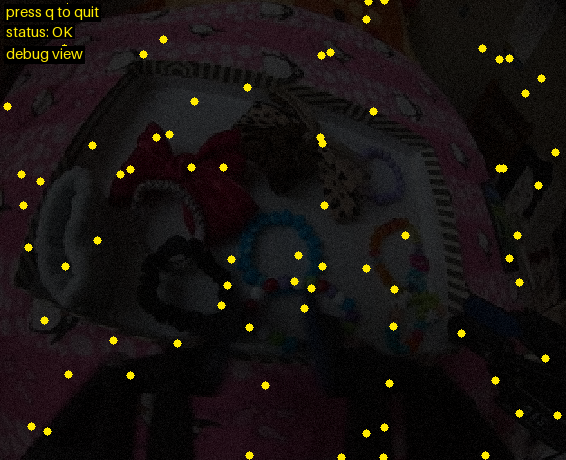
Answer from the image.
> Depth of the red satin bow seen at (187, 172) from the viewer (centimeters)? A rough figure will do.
16 cm.
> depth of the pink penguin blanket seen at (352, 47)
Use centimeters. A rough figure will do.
30 cm.
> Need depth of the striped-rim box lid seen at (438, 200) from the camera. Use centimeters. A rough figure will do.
22 cm.
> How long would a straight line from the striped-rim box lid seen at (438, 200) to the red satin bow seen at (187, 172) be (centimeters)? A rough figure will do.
23 cm.
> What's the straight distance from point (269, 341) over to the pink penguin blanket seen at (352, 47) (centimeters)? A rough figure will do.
41 cm.
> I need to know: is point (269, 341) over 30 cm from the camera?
No.
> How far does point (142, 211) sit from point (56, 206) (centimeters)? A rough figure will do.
7 cm.
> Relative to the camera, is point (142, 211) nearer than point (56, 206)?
No.
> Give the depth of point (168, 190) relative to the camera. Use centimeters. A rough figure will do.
15 cm.
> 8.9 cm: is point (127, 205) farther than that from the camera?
Yes.
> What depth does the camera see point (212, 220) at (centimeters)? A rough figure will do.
15 cm.
